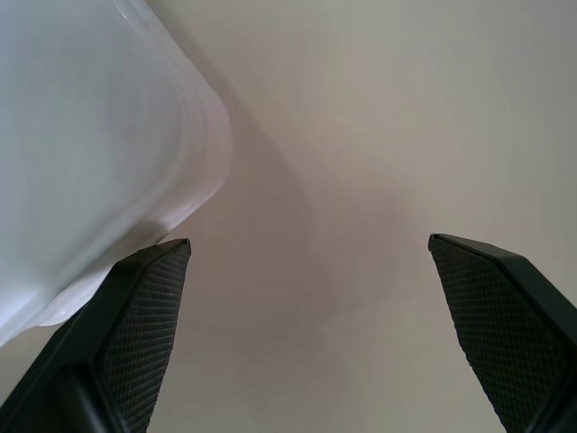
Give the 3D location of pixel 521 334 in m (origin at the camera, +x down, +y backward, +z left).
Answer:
(0.022, -0.065, -0.044)

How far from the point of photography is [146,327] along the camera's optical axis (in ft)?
0.23

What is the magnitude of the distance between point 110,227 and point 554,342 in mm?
90

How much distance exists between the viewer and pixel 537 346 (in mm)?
61

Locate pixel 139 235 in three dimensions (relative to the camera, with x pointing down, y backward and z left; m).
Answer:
(0.005, -0.082, 0.033)

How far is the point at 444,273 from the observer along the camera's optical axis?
94 mm

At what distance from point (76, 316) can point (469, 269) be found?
0.267 feet

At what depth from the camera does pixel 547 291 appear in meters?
0.06

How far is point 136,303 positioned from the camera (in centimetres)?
6.5

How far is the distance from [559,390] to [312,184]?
89mm

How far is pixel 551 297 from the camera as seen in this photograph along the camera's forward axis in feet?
0.21

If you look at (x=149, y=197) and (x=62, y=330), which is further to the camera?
(x=149, y=197)

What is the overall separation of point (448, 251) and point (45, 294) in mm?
100

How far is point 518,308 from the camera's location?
6.5 cm

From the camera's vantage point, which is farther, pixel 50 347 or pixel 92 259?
pixel 92 259

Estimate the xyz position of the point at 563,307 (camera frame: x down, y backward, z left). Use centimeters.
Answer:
(1.6, -6.1, -4.9)

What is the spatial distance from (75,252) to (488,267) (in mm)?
93

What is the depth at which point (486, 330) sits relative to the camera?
7.5 centimetres

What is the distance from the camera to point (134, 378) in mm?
64

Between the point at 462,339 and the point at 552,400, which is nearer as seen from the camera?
the point at 552,400

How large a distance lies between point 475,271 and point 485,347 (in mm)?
16
